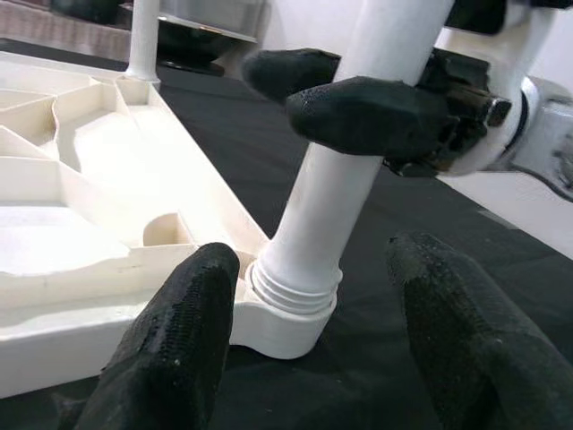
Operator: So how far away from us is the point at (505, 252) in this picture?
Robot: 49.0 centimeters, roughly.
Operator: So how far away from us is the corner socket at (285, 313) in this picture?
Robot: 20.4 centimeters, roughly.
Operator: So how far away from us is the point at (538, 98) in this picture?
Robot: 19.0 centimeters, roughly.
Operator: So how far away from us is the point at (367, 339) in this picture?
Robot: 24.8 centimeters, roughly.
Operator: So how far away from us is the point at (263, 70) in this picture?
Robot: 16.9 centimeters, roughly.
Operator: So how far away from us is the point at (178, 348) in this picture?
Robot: 6.1 centimeters, roughly.
